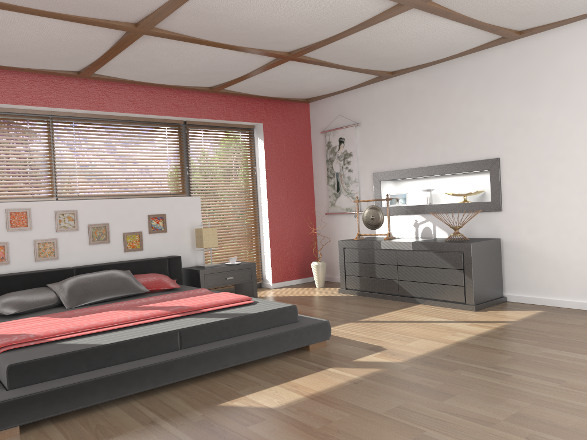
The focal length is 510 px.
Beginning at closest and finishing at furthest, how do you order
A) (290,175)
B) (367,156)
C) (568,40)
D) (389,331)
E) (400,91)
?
(389,331)
(568,40)
(400,91)
(367,156)
(290,175)

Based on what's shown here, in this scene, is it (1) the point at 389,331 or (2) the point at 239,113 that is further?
(2) the point at 239,113

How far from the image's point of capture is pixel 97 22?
3515 mm

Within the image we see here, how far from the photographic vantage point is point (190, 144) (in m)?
6.00

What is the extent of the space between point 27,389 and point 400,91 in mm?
4669

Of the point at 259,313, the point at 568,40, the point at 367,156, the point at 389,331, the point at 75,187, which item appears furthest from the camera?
the point at 367,156

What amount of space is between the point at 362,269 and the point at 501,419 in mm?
3300

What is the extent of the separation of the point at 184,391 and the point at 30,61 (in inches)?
120

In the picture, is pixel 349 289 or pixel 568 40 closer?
pixel 568 40

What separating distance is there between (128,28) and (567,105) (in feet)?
11.9

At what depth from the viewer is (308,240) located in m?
6.87

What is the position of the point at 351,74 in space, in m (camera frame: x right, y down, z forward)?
(0.61, -1.52, 5.31)

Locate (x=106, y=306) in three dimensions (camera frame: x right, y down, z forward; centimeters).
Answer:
(-140, 65, 382)

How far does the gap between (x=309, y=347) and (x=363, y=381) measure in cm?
74

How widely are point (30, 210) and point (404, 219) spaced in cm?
384

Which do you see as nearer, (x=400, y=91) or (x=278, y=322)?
(x=278, y=322)

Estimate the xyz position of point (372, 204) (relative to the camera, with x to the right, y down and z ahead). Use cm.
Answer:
(95, -19, 613)

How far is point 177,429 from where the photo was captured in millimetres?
2365

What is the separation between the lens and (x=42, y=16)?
336 cm

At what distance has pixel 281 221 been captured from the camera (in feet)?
21.6

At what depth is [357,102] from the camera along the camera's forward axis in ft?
20.4

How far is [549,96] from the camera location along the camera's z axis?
445cm

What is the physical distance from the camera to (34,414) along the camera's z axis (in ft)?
7.96
